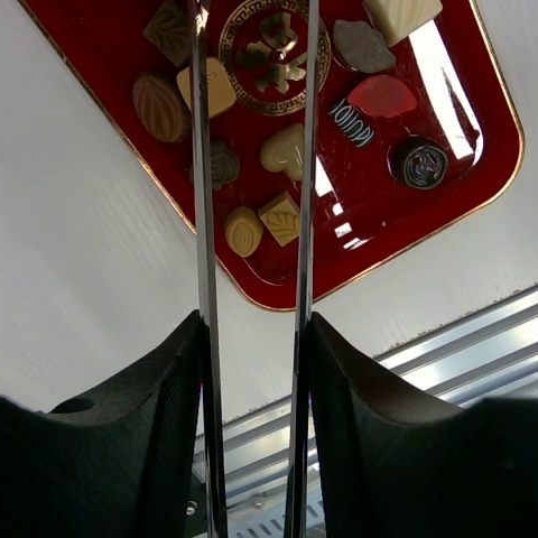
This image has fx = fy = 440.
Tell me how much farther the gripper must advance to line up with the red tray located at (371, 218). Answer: 10.2 cm.
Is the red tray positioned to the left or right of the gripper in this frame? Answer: Right.
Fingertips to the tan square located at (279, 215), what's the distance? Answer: 9.7 cm.
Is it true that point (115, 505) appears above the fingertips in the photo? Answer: No.
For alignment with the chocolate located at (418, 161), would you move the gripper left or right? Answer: Right.
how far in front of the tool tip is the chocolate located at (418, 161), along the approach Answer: 10.5 cm.
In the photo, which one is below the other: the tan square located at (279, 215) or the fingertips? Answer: The fingertips.
